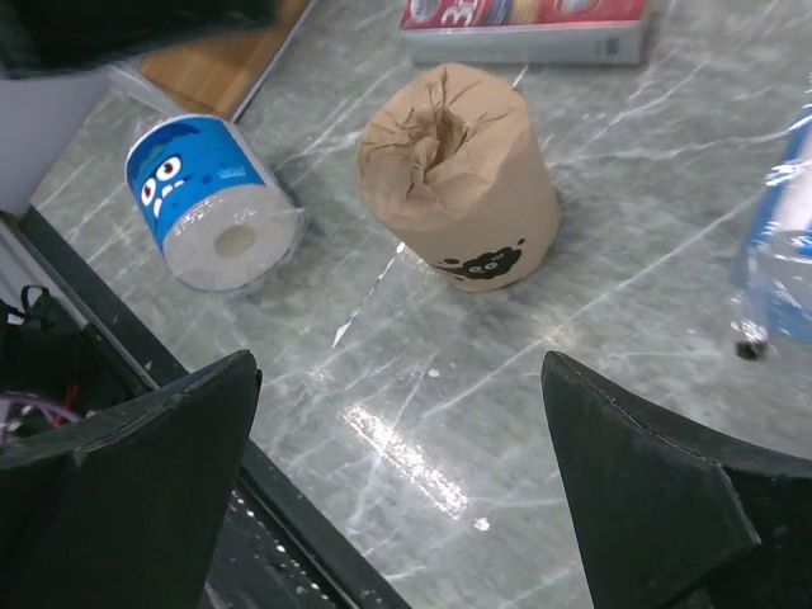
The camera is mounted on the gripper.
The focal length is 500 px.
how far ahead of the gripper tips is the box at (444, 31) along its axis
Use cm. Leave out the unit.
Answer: 35.0
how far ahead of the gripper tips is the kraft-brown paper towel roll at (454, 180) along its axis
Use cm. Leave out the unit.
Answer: 13.7
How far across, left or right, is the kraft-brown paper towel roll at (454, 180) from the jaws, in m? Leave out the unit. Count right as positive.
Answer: 0.025
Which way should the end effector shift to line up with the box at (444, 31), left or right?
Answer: right
